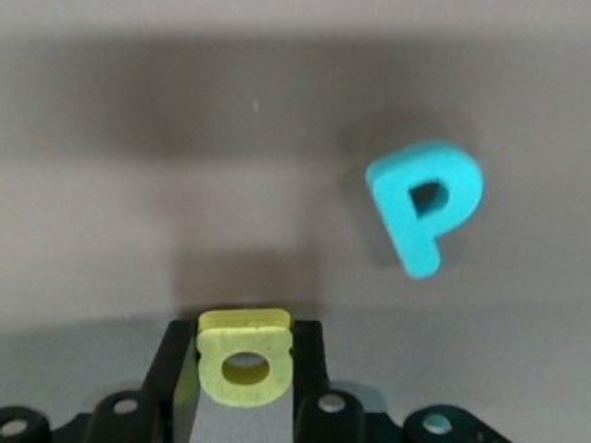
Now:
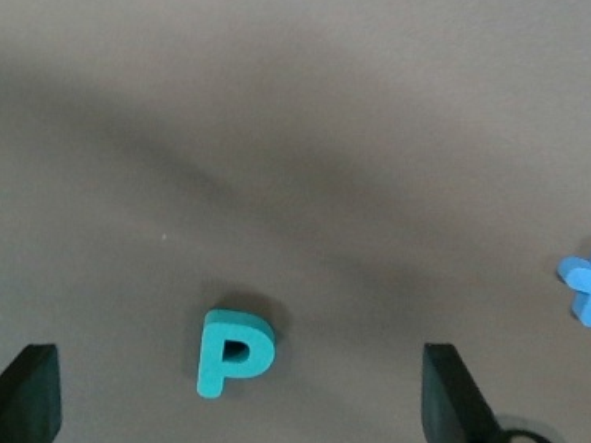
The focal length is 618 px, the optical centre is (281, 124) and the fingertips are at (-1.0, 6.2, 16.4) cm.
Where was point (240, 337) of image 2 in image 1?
[424, 176]
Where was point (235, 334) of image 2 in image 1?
[416, 175]
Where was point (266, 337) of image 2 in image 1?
[456, 158]
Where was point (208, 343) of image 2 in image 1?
[389, 205]
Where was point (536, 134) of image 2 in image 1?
out of view
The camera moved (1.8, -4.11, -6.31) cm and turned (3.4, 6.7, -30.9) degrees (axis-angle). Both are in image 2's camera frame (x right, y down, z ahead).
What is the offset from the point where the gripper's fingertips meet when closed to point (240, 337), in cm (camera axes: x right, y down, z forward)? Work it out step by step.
Same point in image 1: (424, 176)
Lens distortion: small
Corrected for the turn = (424, 176) rotated by (-3.4, -6.7, 30.9) degrees = (298, 257)
Parallax in y = 257 - 337 = -80 px
Pixels from centre = 257 - 124 = 133 px
Depth = (focal length × move down - pixels from centre × move ahead) / parallax = (618 × (-4.11) - 133 × (-6.31)) / (-80) = (-2539.98 - (-839.23)) / (-80) = -1700.75 / (-80) = 21.3 cm
Right of the camera = (x - centre x) × depth / focal length = (240 - 281) × 21.3 / 618 = -1.4 cm
Down from the camera = (y - centre y) × depth / focal length = (337 - 124) × 21.3 / 618 = 7.3 cm
Offset = (right, down, depth) - fingertips = (-1.4, 7.3, 21.3) - (-1.0, 6.2, 16.4) = (-0.4, 1.1, 4.9) cm
Between the fingers? no
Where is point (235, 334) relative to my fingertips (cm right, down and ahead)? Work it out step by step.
Same point in image 1: (416, 175)
Lens distortion: small
Corrected for the turn = (416, 175) rotated by (-3.4, -6.7, 30.9) degrees = (292, 252)
Parallax in y = 252 - 334 = -82 px
Pixels from centre = 252 - 124 = 128 px
Depth = (focal length × move down - pixels from centre × move ahead) / parallax = (618 × (-4.11) - 128 × (-6.31)) / (-82) = (-2539.98 - (-807.68)) / (-82) = -1732.3 / (-82) = 21.1 cm
Right of the camera = (x - centre x) × depth / focal length = (235 - 281) × 21.1 / 618 = -1.6 cm
Down from the camera = (y - centre y) × depth / focal length = (334 - 124) × 21.1 / 618 = 7.2 cm
Offset = (right, down, depth) - fingertips = (-1.6, 7.2, 21.1) - (-1.0, 6.2, 16.4) = (-0.6, 1.0, 4.7) cm
Between the fingers? no
